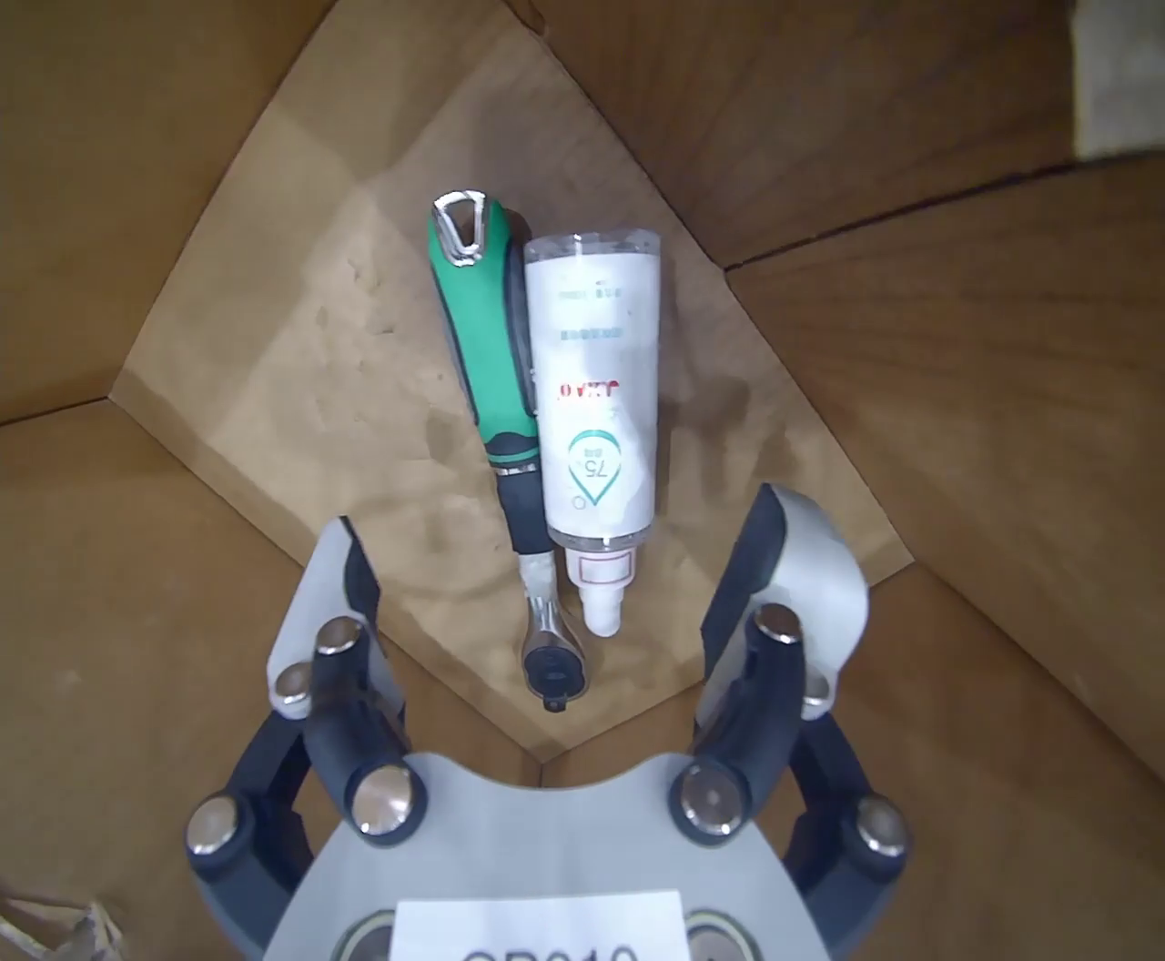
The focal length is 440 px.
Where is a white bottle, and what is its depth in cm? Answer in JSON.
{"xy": [592, 288], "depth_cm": 12.2}
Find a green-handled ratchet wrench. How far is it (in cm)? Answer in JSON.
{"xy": [479, 275], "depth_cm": 13.3}
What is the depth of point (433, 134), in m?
0.137
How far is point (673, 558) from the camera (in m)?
0.189
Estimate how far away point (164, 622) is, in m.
0.151
